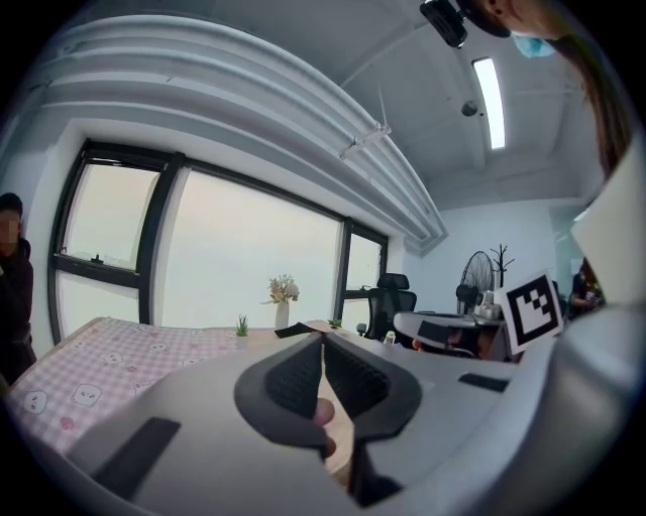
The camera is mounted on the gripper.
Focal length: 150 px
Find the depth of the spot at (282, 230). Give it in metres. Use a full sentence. The spot at (282, 230) is at a depth of 1.324 m.
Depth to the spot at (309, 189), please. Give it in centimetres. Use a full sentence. Seen from the camera, the spot at (309, 189) lies at a depth of 122.3 cm.
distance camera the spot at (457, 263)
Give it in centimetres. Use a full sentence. The spot at (457, 263) is at a depth of 214.1 cm.
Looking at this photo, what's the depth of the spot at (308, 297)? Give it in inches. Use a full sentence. The range from the camera to the spot at (308, 297) is 58.3 in.
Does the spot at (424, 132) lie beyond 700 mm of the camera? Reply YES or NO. YES
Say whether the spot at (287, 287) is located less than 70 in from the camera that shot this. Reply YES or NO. YES
